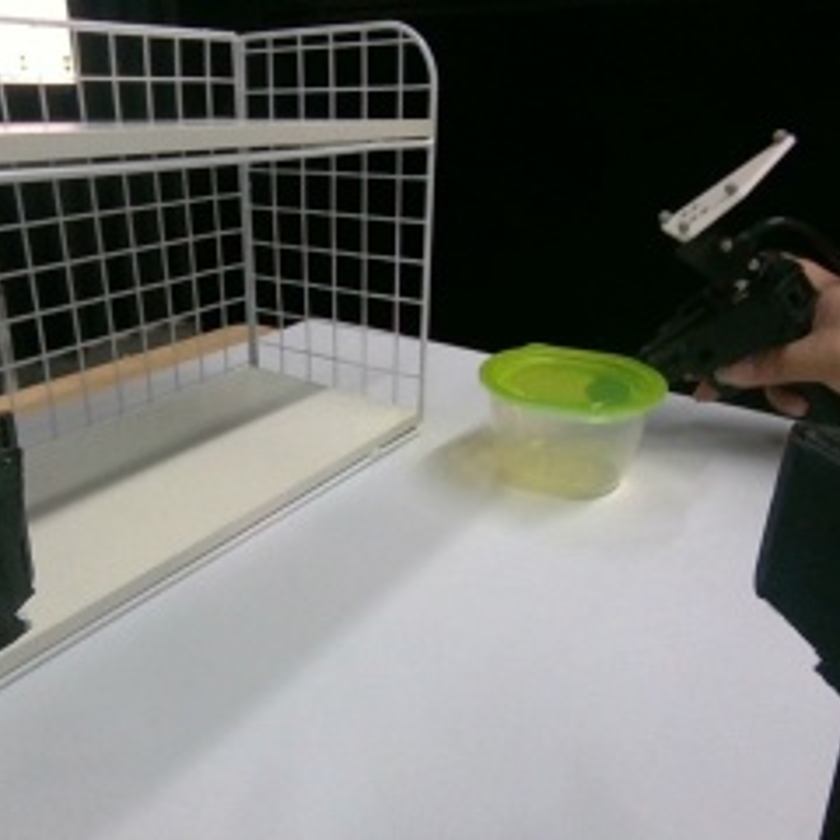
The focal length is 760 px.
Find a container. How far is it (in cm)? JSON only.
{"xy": [572, 418], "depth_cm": 39.5}
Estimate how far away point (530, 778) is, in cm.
25.7
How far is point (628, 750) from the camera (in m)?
0.269
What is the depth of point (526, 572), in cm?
37.1
